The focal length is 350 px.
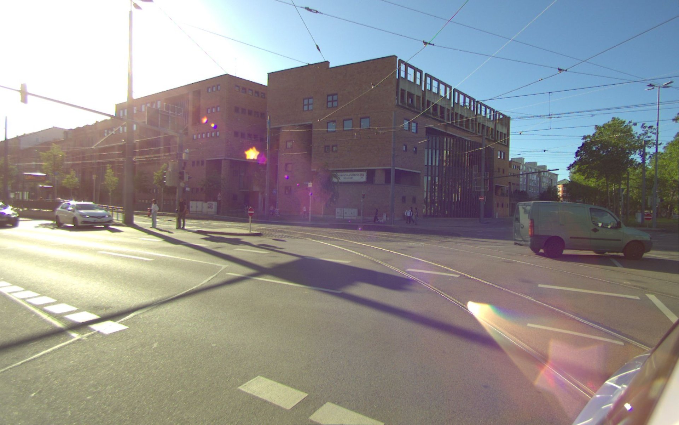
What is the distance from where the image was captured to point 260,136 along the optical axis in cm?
5949

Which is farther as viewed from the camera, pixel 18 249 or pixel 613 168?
pixel 613 168

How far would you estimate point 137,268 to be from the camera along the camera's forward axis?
26.9 ft

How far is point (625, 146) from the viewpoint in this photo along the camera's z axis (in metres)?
45.1

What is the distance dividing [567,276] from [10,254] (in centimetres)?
1523

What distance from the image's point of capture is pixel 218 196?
52.2 meters

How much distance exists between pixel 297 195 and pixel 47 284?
45.5 metres

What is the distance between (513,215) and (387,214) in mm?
31612

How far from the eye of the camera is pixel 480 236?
62.7 feet

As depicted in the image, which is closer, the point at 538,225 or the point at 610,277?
the point at 610,277

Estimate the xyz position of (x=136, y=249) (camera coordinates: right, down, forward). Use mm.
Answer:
(-6630, 1314, 11742)

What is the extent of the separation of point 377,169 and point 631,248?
34.9 metres

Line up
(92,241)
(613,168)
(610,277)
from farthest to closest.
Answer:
(613,168) > (92,241) > (610,277)

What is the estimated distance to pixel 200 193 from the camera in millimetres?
58083

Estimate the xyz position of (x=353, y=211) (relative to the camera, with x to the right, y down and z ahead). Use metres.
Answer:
(2.44, 0.45, 46.34)

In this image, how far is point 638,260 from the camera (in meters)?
10.6

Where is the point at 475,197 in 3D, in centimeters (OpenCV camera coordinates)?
(2115, -152, 5296)

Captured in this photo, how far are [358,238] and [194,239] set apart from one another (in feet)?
23.4

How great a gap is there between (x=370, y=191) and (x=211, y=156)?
2771 centimetres

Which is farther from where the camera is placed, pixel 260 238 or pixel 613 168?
pixel 613 168

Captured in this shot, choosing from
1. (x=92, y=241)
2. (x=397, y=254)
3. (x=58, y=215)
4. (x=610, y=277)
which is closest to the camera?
(x=610, y=277)

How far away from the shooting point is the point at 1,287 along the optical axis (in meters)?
6.41

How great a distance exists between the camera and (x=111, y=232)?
58.8ft
